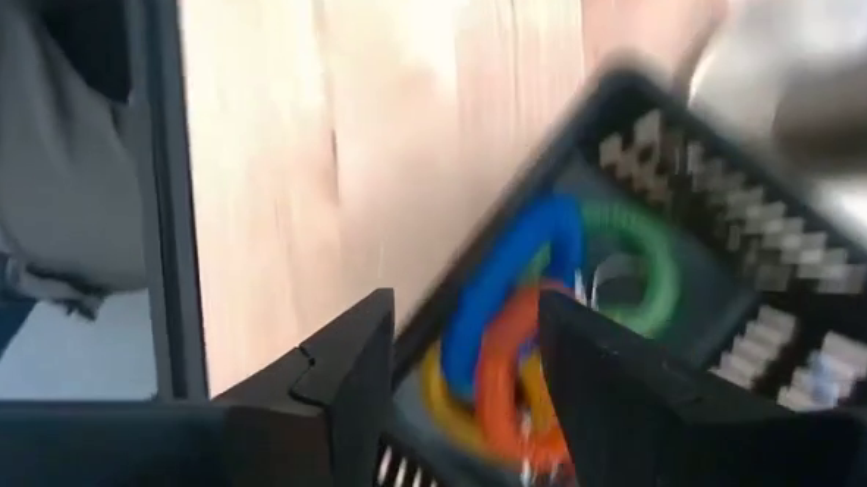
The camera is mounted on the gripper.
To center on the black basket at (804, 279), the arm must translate right.
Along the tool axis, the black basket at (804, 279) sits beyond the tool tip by 3.4 cm.
